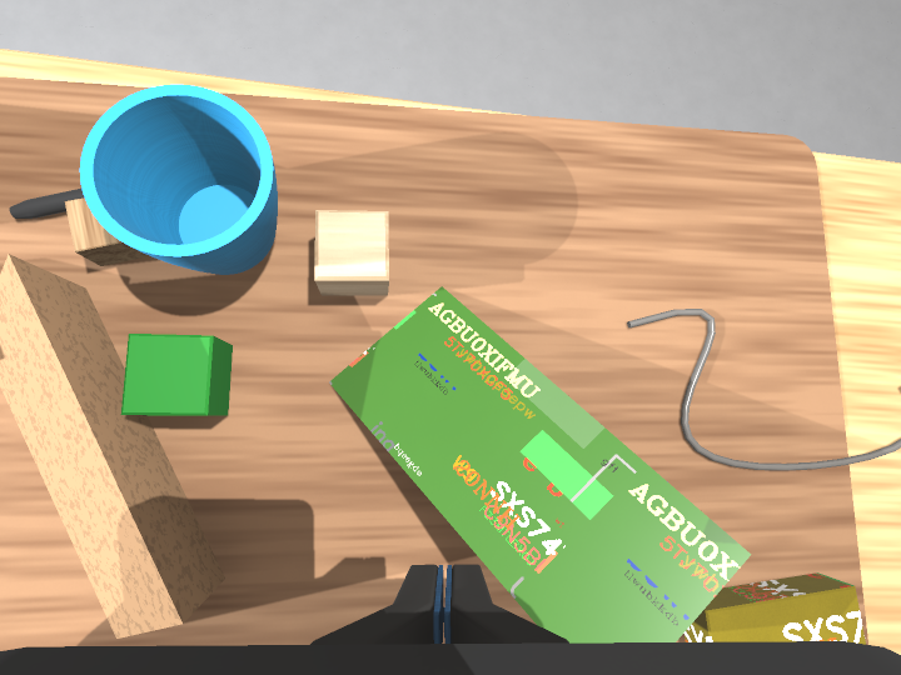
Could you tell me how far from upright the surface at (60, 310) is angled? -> About 0 deg
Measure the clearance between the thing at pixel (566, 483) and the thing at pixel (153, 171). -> About 6 cm
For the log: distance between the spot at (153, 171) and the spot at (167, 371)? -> About 8 cm
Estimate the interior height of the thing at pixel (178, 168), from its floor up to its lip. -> About 6 cm
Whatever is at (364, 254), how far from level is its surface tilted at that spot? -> About 0 deg
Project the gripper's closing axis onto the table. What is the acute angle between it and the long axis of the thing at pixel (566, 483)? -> About 49 deg
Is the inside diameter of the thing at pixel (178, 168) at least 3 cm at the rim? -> Yep
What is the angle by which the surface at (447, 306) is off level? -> About 27 deg
